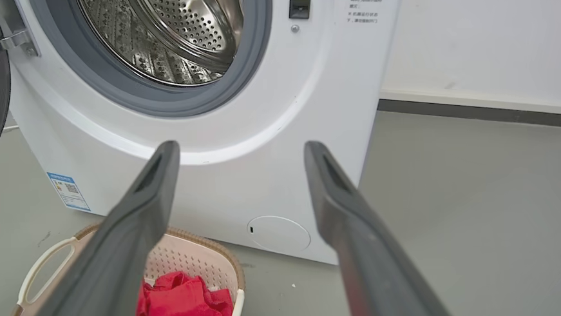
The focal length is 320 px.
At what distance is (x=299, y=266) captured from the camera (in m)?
0.657

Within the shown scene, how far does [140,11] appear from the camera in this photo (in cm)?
73.2

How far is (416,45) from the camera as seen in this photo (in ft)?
3.029

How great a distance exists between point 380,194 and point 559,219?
0.369m

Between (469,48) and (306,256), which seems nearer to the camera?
(306,256)

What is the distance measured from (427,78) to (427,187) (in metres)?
0.348

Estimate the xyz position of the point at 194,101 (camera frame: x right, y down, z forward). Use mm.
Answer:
(-125, -82, 451)

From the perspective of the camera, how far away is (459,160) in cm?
90.0

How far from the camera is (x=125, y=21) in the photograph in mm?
682

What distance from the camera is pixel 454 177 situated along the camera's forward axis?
85.6 centimetres

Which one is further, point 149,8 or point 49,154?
point 149,8

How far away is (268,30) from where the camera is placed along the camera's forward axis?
1.216 feet

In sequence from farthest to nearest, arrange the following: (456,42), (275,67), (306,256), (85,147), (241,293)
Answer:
(456,42) → (306,256) → (85,147) → (241,293) → (275,67)

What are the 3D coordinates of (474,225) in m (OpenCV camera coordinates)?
(0.409, 0.142, 0.750)

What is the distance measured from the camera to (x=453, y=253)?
0.697 metres

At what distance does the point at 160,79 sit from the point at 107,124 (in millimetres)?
119

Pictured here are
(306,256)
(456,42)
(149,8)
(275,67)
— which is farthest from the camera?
(456,42)

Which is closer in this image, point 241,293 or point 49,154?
point 241,293

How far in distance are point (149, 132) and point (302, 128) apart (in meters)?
0.256

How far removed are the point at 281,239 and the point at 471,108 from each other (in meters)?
0.757

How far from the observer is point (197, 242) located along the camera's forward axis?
516 mm

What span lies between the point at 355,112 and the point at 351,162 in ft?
0.267

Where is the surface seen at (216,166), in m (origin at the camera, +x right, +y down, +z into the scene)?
(-0.104, 0.014, 0.506)
